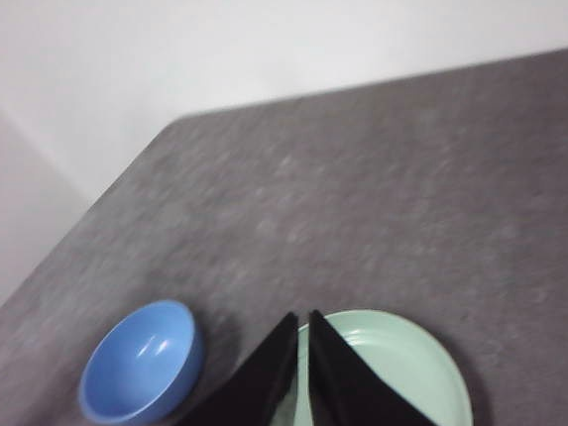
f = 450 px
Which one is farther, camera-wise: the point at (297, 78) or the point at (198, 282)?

The point at (297, 78)

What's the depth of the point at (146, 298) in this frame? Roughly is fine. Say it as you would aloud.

Sixty-three centimetres

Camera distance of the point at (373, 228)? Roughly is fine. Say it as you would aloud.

Fifty-three centimetres

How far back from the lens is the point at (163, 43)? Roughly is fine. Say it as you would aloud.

Ninety centimetres

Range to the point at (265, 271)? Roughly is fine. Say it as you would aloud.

Fifty-six centimetres

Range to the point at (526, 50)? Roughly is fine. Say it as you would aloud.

Sixty-three centimetres

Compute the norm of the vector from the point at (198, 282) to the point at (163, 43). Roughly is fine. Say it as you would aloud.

Fifty-four centimetres

